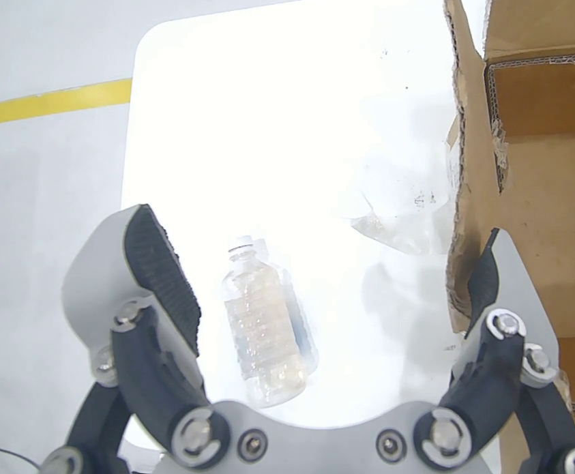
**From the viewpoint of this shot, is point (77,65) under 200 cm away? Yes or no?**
Yes

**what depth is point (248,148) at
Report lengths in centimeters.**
42.9

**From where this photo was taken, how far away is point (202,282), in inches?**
17.2

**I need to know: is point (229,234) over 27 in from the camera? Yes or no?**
No

